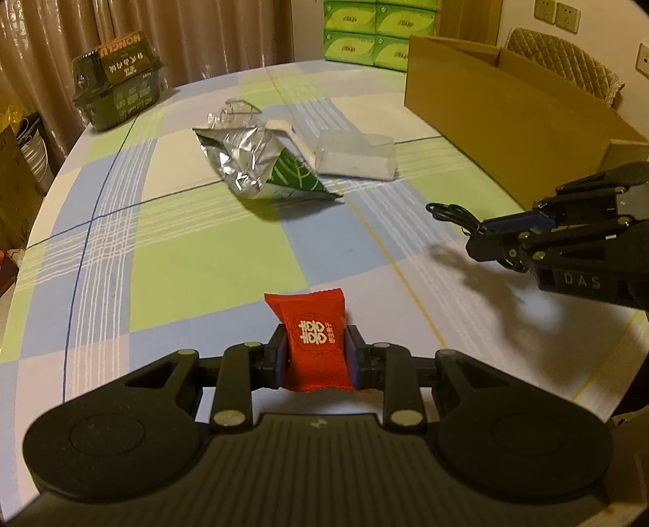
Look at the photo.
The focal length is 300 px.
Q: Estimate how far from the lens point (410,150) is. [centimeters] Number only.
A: 35.5
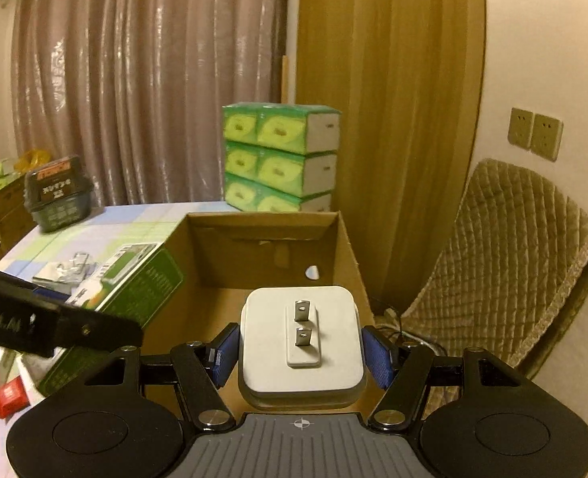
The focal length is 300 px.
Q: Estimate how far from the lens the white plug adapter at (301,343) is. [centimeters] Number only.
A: 11.3
